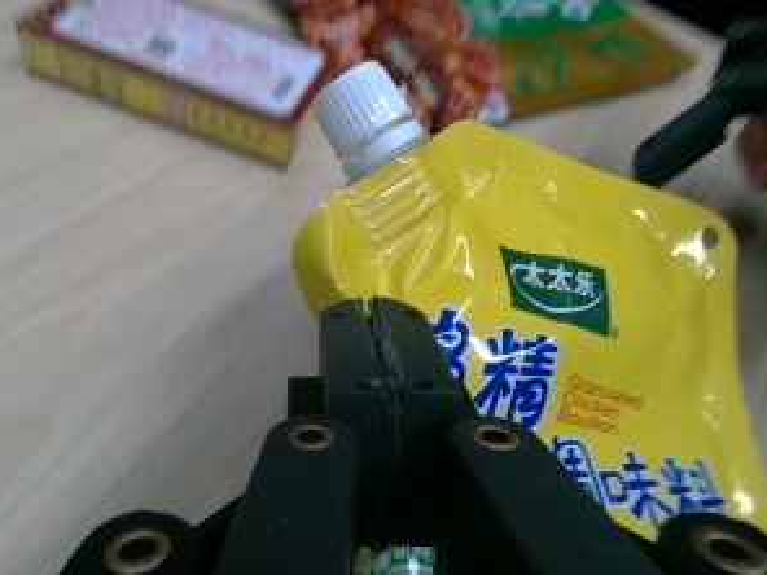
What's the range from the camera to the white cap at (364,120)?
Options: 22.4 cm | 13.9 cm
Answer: 13.9 cm
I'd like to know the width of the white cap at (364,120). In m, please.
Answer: 0.021 m
